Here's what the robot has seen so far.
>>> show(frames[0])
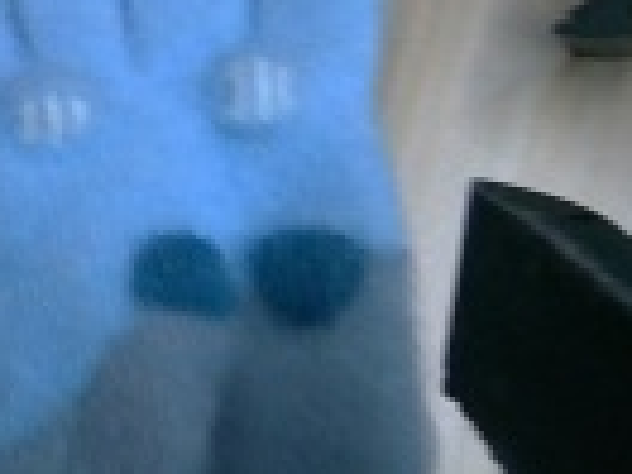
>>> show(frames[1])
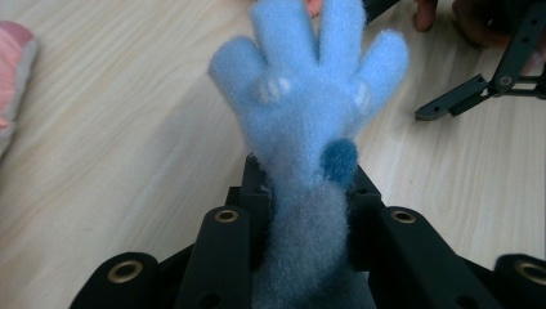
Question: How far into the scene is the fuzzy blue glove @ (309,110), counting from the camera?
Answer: 0.083 m

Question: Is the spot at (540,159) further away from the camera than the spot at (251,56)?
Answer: yep

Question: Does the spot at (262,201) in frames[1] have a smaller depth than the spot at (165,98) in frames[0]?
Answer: yep

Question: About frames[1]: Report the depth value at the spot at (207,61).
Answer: 0.180 m

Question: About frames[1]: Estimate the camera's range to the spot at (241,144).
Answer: 0.162 m

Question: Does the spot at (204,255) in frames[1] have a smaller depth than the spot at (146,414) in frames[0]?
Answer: yep

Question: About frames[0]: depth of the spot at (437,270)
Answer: 0.161 m

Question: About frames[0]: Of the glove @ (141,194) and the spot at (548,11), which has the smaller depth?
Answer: the glove @ (141,194)

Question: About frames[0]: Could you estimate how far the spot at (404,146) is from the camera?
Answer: 0.169 m

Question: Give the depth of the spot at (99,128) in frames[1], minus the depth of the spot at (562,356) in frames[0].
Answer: 0.060 m

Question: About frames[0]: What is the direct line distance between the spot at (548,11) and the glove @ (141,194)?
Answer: 0.085 m

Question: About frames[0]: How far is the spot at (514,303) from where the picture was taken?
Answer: 0.098 m

